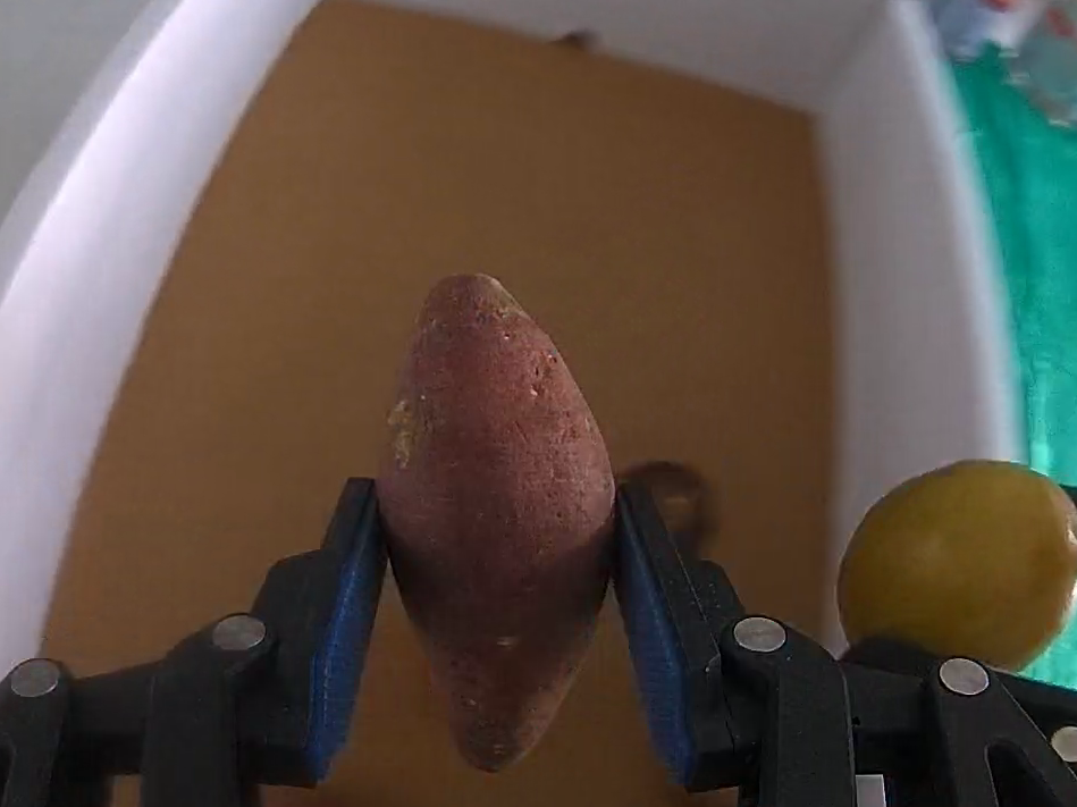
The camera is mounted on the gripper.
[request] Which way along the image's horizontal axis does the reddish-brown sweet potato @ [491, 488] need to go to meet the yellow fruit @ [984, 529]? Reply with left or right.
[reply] right
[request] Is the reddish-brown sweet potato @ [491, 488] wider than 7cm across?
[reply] nope
